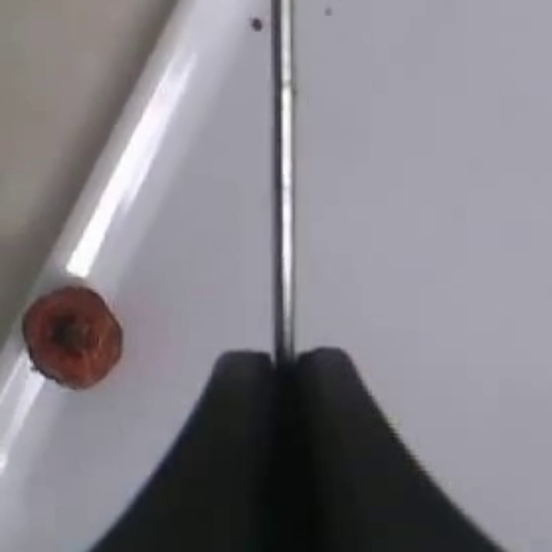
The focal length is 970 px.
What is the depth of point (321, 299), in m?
0.247
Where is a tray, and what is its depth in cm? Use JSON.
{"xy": [535, 307], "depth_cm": 22.8}
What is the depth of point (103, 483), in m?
0.256
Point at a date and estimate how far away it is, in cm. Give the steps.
Pixel: (76, 339)
Endpoints: (44, 296), (100, 380)
Apparent size = sqrt((100 - 44)^2 + (380 - 296)^2) = 101 px
Actual size: about 2.6 cm
Depth = focal length * actual size / apparent size = 970 * 2.6 / 101 = 25.0 cm
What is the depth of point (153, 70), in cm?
27.1
